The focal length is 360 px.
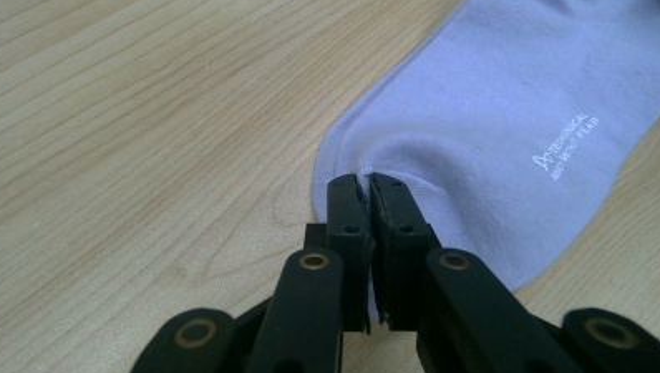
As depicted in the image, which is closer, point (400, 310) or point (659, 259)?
point (400, 310)

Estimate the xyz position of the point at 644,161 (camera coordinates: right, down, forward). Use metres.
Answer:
(0.122, -0.010, 0.140)

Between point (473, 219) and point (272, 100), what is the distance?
8.3cm

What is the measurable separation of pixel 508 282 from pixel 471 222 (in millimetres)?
19

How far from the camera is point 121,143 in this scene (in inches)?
5.01

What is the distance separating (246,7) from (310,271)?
0.13 meters

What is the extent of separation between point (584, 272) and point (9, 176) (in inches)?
7.90

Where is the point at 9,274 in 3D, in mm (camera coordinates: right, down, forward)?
(-101, 28, 111)

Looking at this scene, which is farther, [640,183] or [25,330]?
[640,183]

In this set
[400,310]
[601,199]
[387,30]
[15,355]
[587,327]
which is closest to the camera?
[587,327]

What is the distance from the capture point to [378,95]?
0.13 m

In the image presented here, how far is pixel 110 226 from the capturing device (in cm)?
11.8

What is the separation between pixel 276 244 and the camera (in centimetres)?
12.0

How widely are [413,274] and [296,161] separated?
0.224 ft

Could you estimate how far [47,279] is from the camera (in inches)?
4.39

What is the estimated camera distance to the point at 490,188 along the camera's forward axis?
101 mm

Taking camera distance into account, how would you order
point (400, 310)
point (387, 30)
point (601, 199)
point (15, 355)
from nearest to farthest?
point (400, 310) < point (15, 355) < point (601, 199) < point (387, 30)

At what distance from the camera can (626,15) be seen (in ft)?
0.48

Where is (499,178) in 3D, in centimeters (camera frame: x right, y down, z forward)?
(4.8, -0.2, 10.2)

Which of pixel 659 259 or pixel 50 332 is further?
pixel 659 259

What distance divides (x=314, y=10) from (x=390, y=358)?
13.7cm

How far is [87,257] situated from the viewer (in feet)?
0.38

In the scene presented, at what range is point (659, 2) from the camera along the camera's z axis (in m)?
0.15
